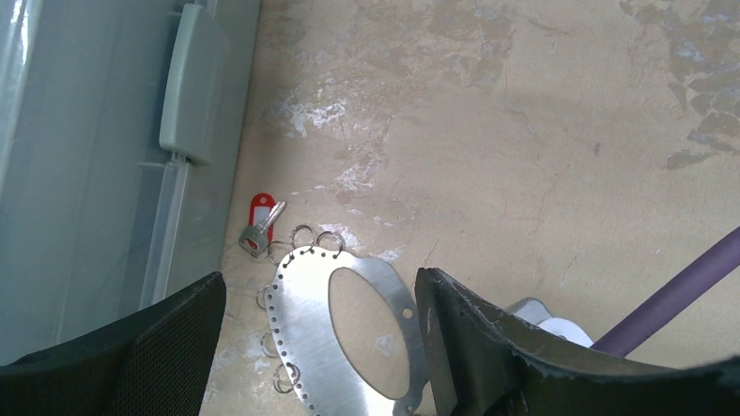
From the fingertips, the distance to the bin at pixel [85, 167] comes to 5.2 inches.
